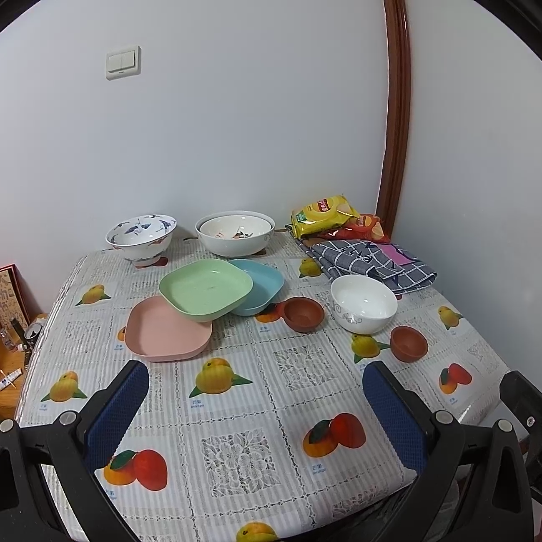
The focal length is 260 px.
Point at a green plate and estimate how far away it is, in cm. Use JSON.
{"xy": [206, 288], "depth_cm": 45.2}
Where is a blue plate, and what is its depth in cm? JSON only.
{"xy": [268, 281], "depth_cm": 50.9}
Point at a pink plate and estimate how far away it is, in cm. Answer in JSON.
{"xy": [159, 334], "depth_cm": 39.5}
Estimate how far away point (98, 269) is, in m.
0.56
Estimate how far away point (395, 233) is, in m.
0.80
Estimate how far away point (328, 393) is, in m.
0.32
